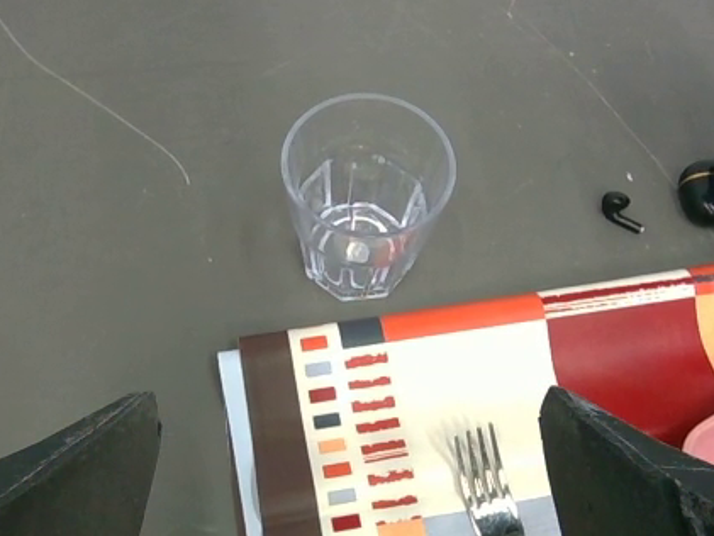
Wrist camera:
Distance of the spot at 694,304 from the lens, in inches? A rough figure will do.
15 in
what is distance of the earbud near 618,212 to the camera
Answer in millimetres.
420 mm
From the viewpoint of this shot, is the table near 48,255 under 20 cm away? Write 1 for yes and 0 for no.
0
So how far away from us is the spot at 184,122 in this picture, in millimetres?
437 mm
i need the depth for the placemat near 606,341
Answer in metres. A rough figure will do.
0.37 m
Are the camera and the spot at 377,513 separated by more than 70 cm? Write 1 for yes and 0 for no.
0
